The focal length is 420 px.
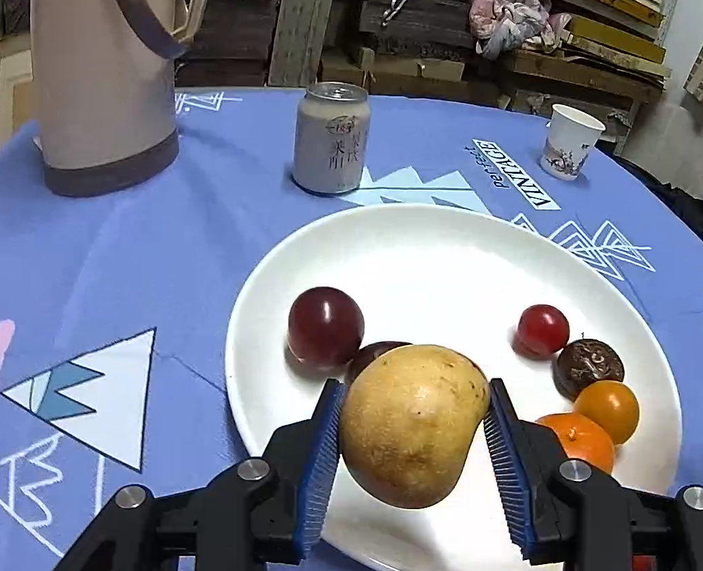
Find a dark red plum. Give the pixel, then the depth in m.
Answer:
(325, 328), 0.198 m

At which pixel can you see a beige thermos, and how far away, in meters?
[105, 8], 0.241 meters

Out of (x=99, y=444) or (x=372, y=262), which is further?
(x=372, y=262)

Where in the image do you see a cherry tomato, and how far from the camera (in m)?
(543, 331), 0.228 m

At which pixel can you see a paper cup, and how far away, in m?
[572, 152], 0.448 m

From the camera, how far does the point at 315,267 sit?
0.855 feet

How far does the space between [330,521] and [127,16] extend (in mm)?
358

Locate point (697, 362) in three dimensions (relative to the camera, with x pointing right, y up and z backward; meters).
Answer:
(0.278, -0.065, -0.254)

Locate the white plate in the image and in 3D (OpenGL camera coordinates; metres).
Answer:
(414,242), at (0.044, 0.031, -0.296)

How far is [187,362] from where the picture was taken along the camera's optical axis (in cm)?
22.3

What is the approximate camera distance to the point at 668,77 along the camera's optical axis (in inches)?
47.11

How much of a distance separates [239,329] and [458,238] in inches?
6.93

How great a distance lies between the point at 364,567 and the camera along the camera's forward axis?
5.98 inches

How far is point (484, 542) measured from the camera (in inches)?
6.07

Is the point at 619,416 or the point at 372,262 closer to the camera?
the point at 619,416

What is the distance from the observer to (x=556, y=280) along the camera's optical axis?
281 millimetres

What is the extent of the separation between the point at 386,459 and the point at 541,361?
0.599 ft

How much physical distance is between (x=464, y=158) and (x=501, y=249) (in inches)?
8.36

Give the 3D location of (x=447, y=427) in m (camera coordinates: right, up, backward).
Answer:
(0.022, -0.033, -0.093)

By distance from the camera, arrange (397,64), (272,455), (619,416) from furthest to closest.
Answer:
(397,64) → (619,416) → (272,455)

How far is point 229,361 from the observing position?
0.597ft

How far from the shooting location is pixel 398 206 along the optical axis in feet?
0.96

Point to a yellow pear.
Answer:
[411,424]
